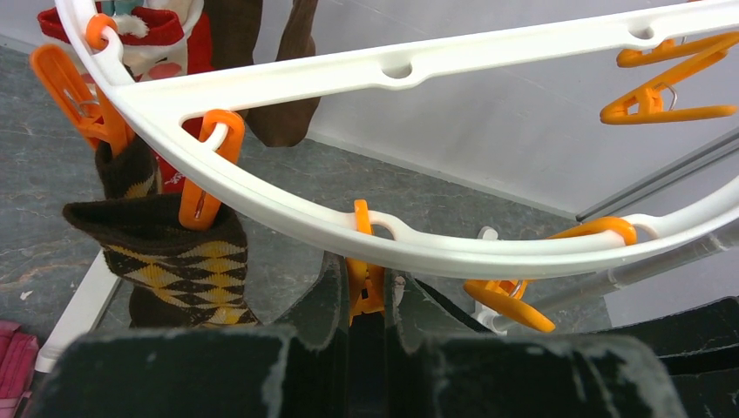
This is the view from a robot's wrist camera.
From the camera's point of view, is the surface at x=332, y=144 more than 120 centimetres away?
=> No
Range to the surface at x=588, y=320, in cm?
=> Roughly 72.4 centimetres.
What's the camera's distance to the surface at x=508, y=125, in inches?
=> Estimated at 25.8 inches.
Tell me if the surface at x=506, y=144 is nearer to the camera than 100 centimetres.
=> Yes
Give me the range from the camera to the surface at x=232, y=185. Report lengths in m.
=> Looks like 0.100 metres.
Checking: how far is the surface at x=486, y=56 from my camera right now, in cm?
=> It's roughly 13.5 centimetres from the lens.
